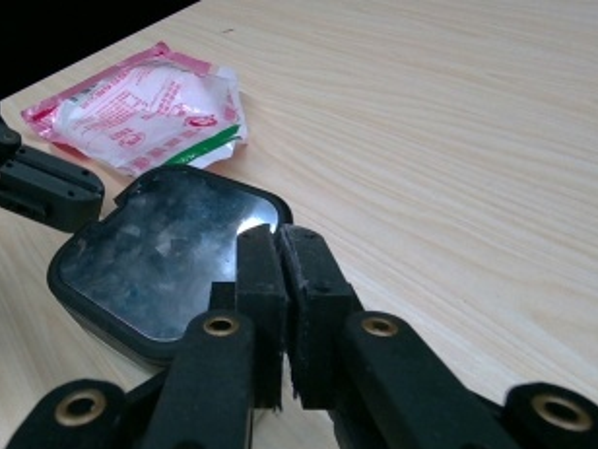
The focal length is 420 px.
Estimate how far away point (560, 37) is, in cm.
34.9
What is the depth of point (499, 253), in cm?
22.2
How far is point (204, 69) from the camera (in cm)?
36.9
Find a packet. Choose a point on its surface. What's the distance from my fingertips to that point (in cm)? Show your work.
Where the fingertips would meet: pixel (273, 257), depth ≈ 11.2 cm
Packet: pixel (150, 113), depth ≈ 33.2 cm
Forward = object depth - fingertip depth = 33.2 - 11.2 = 22.0 cm
Right of the fingertips ≈ -7.9 cm
Down from the fingertips ≈ -10.0 cm
Straight-line distance = sqrt(forward^2 + right^2 + down^2) = sqrt(22.0^2 + (-7.9)^2 + (-10.0)^2) = 25.4 cm
